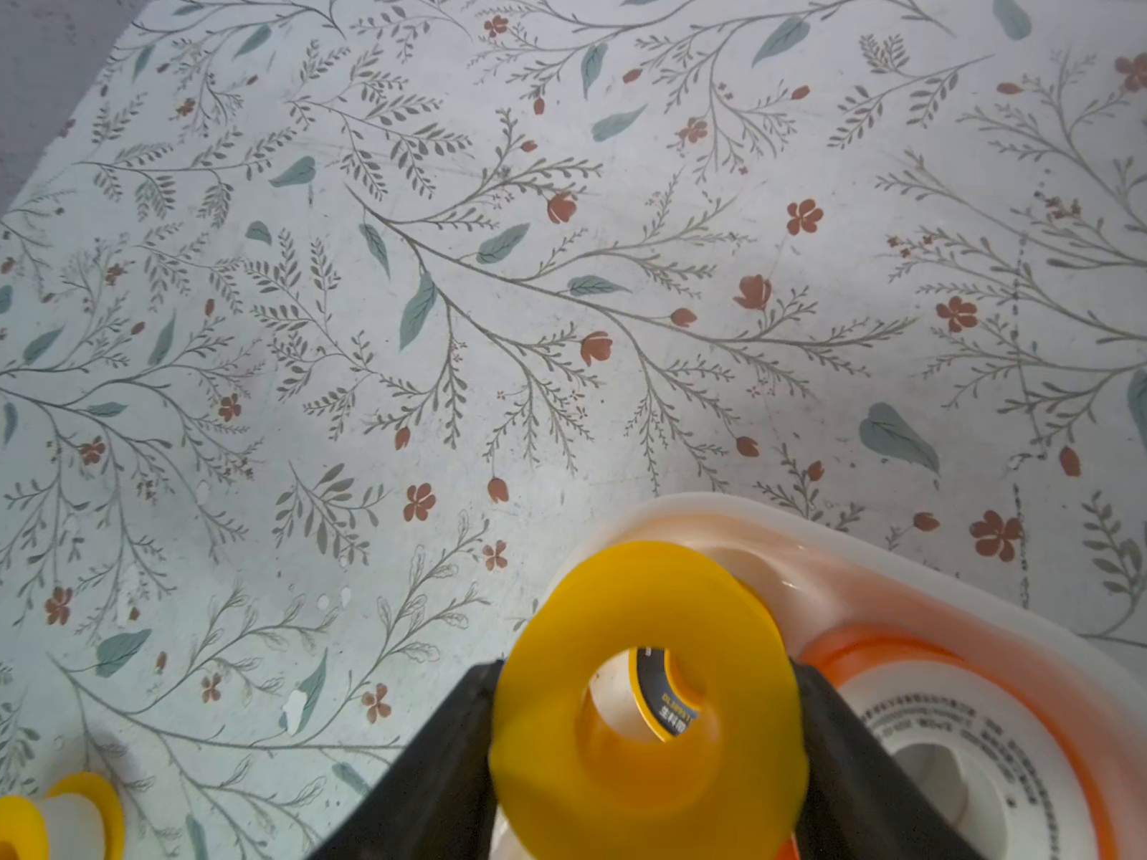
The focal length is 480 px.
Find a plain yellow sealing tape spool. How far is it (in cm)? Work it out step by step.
Location: (601, 795)
Edges: (495, 701), (798, 701)
Apparent size = 798 - 495 = 303 px
Actual size: about 5.4 cm
Distance = focal length * actual size / apparent size = 480 * 5.4 / 303 = 8.6 cm
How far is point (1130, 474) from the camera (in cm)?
17.2
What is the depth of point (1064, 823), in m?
0.115
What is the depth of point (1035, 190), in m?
0.202
